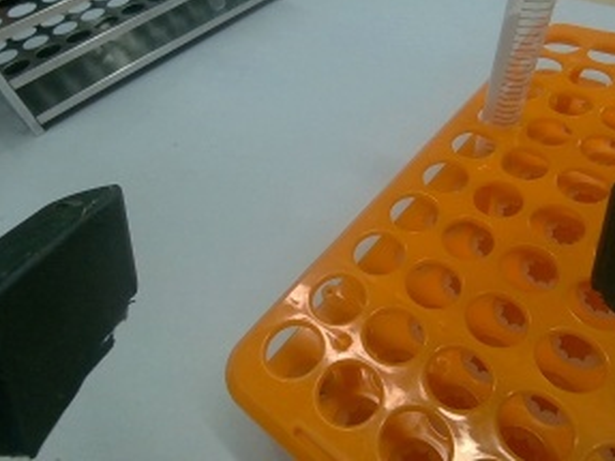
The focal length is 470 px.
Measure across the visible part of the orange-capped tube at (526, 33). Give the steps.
Actual size ≈ 1.6 cm
Edge pixels: (502, 26), (543, 39)
Apparent size = √((543 − 502)² + (39 − 26)²) = 43 px
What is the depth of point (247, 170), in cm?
27.8
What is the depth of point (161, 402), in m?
0.191
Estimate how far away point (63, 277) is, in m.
0.067
